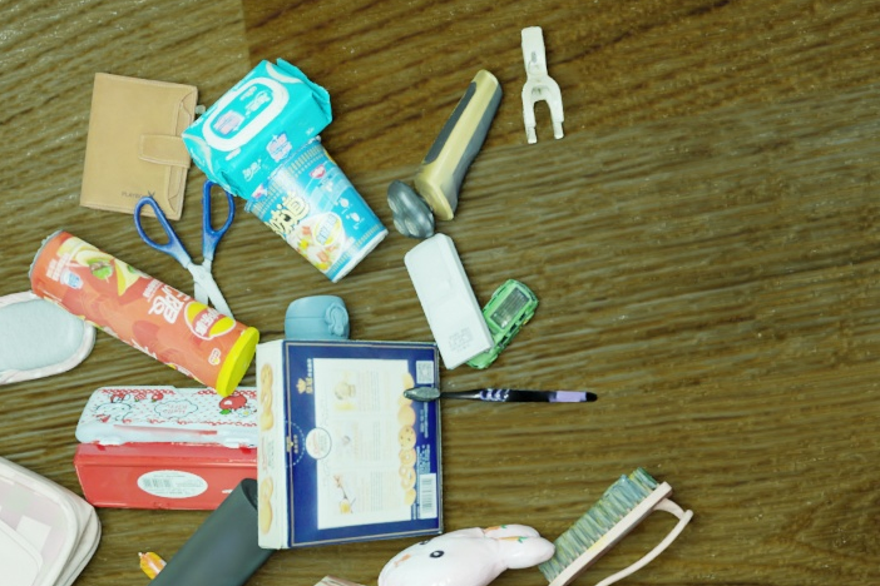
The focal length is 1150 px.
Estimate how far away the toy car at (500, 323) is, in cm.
107.7
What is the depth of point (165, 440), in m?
1.071
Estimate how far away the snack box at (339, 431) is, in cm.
103.5
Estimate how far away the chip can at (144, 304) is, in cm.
109.1
